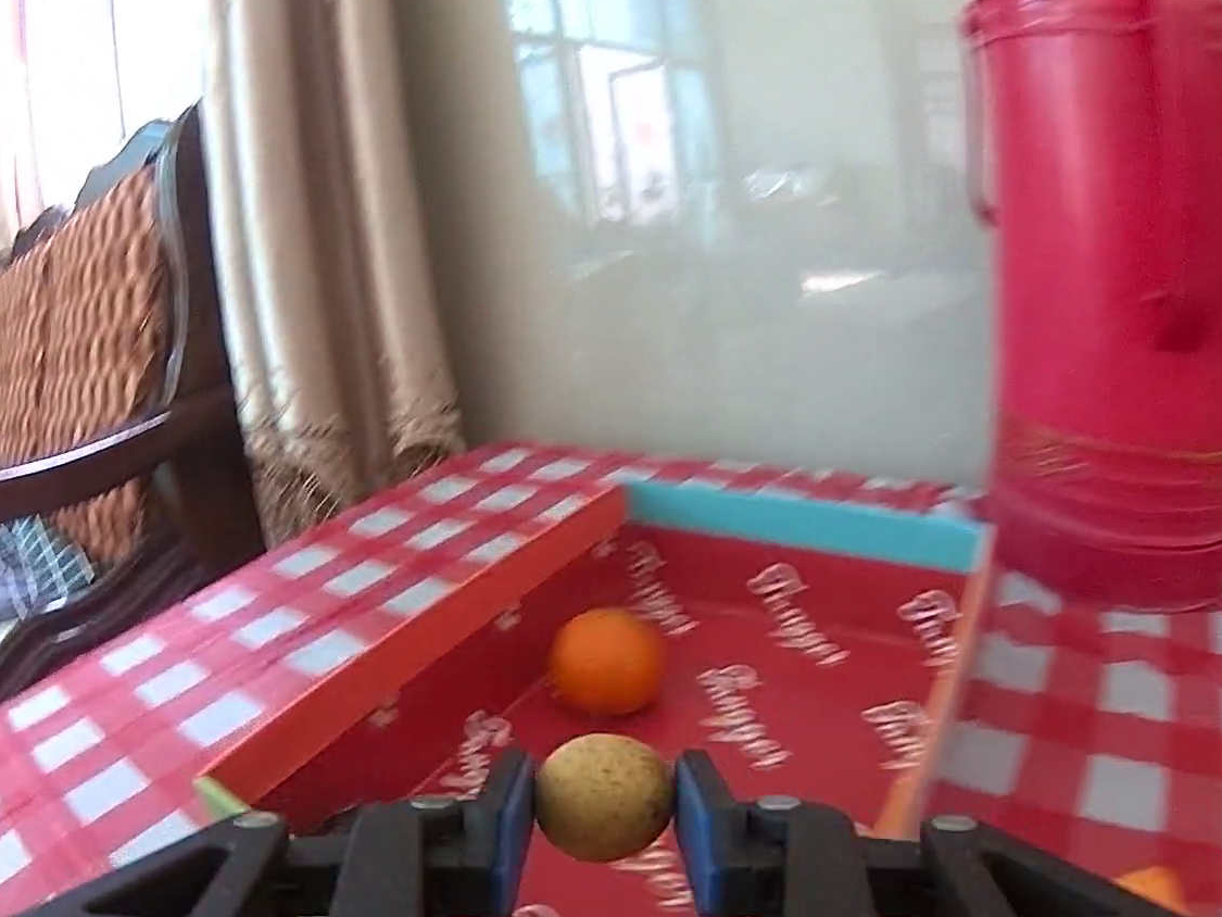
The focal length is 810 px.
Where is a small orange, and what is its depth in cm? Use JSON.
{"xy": [606, 661], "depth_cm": 28.5}
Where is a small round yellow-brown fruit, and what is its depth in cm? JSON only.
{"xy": [604, 796], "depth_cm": 11.9}
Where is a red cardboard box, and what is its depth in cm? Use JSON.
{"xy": [800, 666], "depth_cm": 31.6}
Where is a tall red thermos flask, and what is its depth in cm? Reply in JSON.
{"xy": [1128, 242], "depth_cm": 25.9}
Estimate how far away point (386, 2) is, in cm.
52.3
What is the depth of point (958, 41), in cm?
37.6
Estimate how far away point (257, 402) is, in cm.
64.4
